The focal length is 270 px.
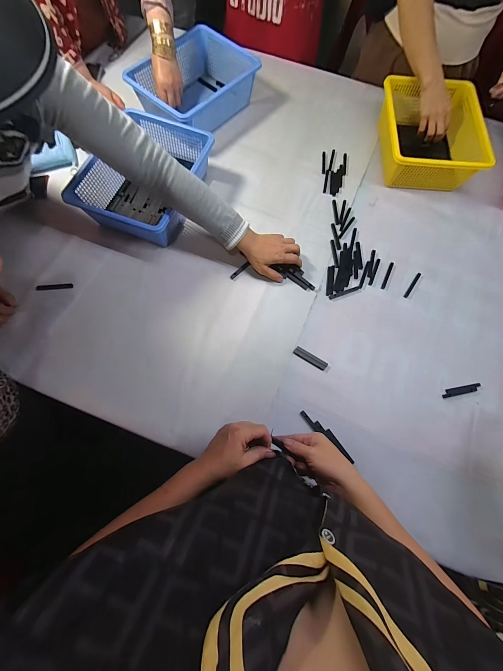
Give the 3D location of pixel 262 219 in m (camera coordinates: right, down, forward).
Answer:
(0.029, -0.303, 0.692)

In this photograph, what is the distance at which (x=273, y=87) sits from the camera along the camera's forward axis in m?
0.858

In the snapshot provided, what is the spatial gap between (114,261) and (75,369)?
0.870 ft

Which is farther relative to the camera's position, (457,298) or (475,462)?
(457,298)

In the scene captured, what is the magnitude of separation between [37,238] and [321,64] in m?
1.078

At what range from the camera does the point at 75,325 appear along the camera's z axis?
1.939 feet

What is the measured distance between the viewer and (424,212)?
2.393 ft

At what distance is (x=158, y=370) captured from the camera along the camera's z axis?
0.567m

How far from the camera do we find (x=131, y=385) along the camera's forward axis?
0.551 m

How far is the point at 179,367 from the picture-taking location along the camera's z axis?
0.572 meters

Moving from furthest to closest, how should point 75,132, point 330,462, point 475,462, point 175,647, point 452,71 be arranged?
1. point 452,71
2. point 475,462
3. point 75,132
4. point 330,462
5. point 175,647

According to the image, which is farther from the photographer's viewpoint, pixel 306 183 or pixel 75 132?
pixel 306 183

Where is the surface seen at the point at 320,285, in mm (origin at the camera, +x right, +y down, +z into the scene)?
(167, -121, 638)

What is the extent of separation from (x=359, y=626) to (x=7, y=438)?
61.8 cm

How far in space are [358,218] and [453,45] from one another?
22.21 inches

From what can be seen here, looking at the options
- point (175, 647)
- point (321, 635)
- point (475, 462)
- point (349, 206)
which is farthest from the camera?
point (349, 206)

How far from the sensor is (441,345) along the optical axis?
0.599 m

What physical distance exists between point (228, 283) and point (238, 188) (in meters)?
0.295

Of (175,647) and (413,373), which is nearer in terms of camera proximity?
(175,647)

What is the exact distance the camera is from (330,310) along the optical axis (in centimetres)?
61.9

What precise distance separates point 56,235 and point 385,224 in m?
0.851

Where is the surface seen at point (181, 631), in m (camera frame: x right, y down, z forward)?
(-0.045, 0.191, 0.171)

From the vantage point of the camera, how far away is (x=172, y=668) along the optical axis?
0.506 feet
